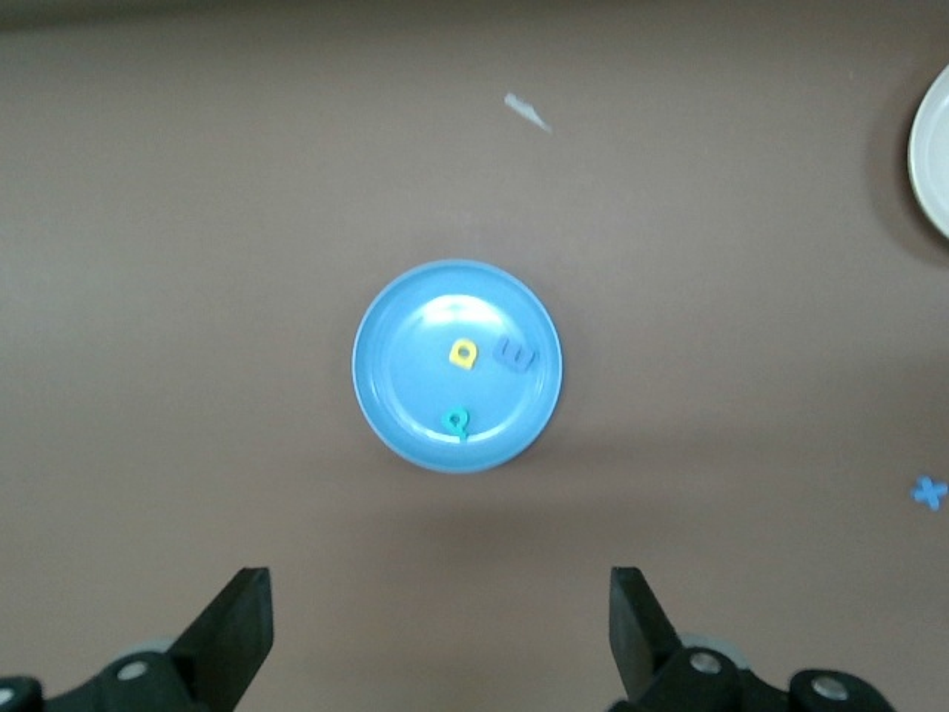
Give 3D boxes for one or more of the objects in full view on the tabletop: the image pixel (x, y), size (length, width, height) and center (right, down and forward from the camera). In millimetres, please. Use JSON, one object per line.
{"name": "blue plate", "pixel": [457, 365], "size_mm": [194, 191, 22], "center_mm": [-16, 11, 549]}

